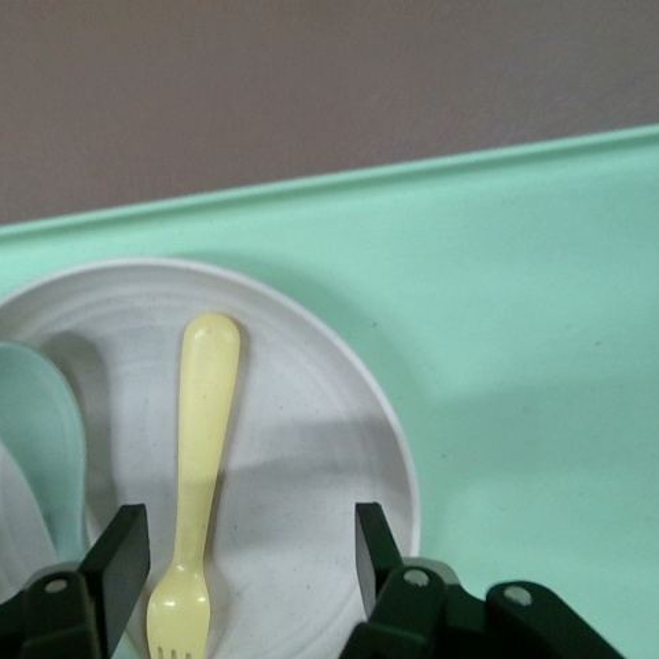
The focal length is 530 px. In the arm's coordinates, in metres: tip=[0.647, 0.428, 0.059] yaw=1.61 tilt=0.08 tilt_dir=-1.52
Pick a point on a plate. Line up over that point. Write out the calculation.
Plate: at (315, 446)
Where the gripper would land: (269, 463)
Error right in the picture ≈ 0.018 m
Error up in the picture ≈ 0.007 m
Picture right, in the arm's axes = (cos(yaw), sin(yaw)) = (cos(1.61), sin(1.61)) = (-0.039, 0.999)
Picture up, in the arm's axes = (-sin(yaw), cos(yaw)) = (-0.999, -0.039)
Move = error right × picture right + error up × picture up = 0.018 × (-0.039, 0.999) + 0.007 × (-0.999, -0.039) = (-0.008, 0.018) m
New position = tip + move = (0.647, 0.428) + (-0.008, 0.018) = (0.639, 0.446) m
Distance to move = √((-0.008)² + 0.018²) = 0.01970 m
Lined up to begin with (within 0.02 m)? 0.01970 < 0.02, so yes
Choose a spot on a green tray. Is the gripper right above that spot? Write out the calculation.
Green tray: at (525, 294)
Where the gripper would land: (269, 463)
Error right in the picture ≈ 0.100 m
Error up in the picture ≈ 0.068 m
Picture right, in the arm's axes = (cos(yaw), sin(yaw)) = (cos(1.61), sin(1.61)) = (-0.039, 0.999)
Picture up, in the arm's axes = (-sin(yaw), cos(yaw)) = (-0.999, -0.039)
Move = error right × picture right + error up × picture up = 0.100 × (-0.039, 0.999) + 0.068 × (-0.999, -0.039) = (-0.072, 0.097) m
New position = tip + move = (0.647, 0.428) + (-0.072, 0.097) = (0.575, 0.525) m
Distance to move = √((-0.072)² + 0.097²) = 0.121 m
Lined up (within 0.02 m)? 0.121 ≥ 0.02, so no
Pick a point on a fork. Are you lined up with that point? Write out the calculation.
Fork: at (177, 618)
Where the gripper would land: (269, 463)
Error right in the picture ≈ -0.037 m
Error up in the picture ≈ -0.063 m
Picture right, in the arm's axes = (cos(yaw), sin(yaw)) = (cos(1.61), sin(1.61)) = (-0.039, 0.999)
Picture up, in the arm's axes = (-sin(yaw), cos(yaw)) = (-0.999, -0.039)
Move = error right × picture right + error up × picture up = -0.037 × (-0.039, 0.999) + (-0.063) × (-0.999, -0.039) = (0.064, -0.035) m
New position = tip + move = (0.647, 0.428) + (0.064, -0.035) = (0.711, 0.393) m
Distance to move = √(0.064² + (-0.035)²) = 0.073 m
Lined up (within 0.02 m)? 0.073 ≥ 0.02, so no
